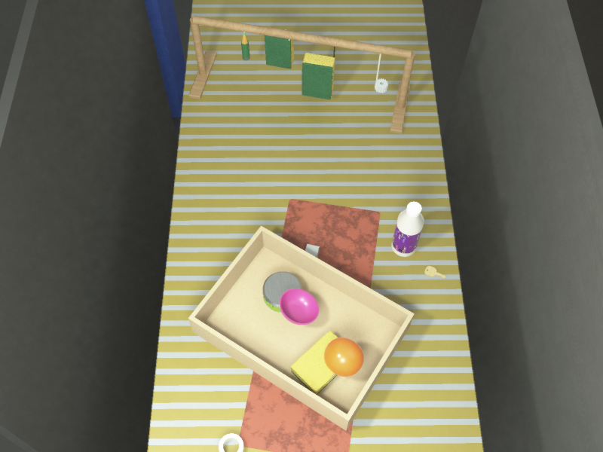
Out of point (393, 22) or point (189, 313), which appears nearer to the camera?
point (189, 313)

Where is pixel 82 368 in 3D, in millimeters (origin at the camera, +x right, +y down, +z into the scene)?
(-463, 302, 1484)

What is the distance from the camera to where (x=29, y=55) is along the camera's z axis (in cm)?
119.4

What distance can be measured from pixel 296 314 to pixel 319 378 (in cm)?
14.2

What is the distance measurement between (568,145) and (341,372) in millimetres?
667

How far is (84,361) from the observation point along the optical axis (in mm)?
1500

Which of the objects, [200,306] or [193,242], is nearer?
[200,306]

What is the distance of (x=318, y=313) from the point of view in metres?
1.457

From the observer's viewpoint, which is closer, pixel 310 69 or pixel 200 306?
pixel 200 306

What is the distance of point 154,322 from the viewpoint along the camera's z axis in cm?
224.0

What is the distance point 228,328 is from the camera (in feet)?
4.889

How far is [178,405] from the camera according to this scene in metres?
1.410

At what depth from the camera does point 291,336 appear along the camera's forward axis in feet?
4.861

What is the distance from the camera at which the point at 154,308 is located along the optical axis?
7.390 feet

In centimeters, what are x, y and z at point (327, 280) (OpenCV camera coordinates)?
(5.7, 11.9, 153.1)

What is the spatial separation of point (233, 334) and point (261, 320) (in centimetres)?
6.7

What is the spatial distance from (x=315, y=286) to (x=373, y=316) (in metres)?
0.143

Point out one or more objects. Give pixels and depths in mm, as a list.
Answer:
- bottle [408,230]: 1485 mm
- can [278,288]: 1500 mm
